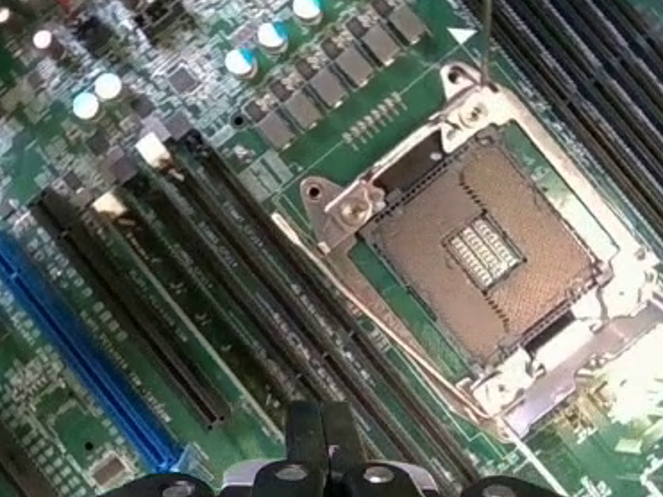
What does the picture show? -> It shows a green computer circuit board seen from above, with dark gripper fingers at the bottom edge.
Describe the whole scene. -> A green motherboard fills the view, with a square socket in a metal frame on the right. Long dark slots and one blue slot run diagonally on the left, and more dark slots sit at the top right. The tip of a dark gripper reaches in from the bottom.
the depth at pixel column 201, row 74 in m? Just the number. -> 0.219
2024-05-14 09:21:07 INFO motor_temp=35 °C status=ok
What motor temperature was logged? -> 35 °C
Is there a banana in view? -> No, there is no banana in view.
